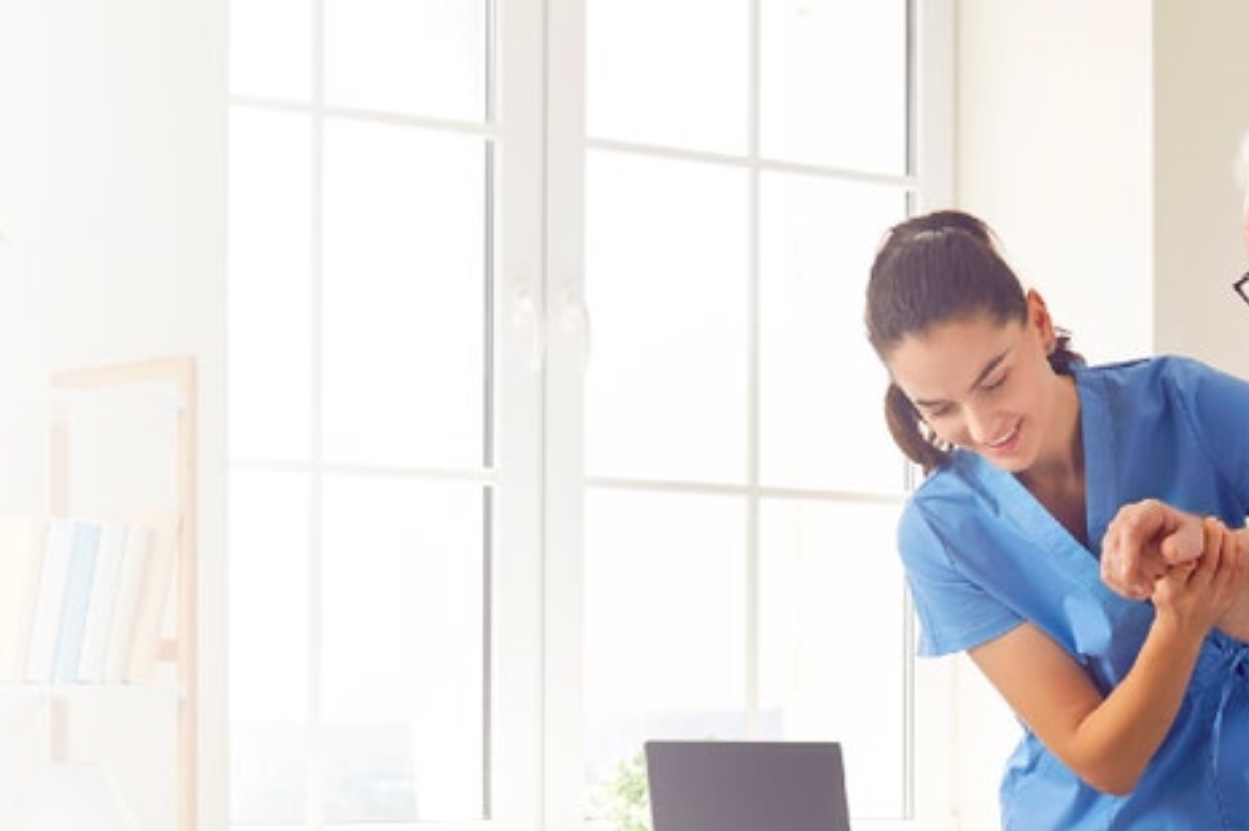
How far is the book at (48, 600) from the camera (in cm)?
325.4
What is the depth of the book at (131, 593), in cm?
333.0
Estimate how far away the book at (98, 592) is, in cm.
330.1
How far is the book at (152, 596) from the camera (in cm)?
334.9
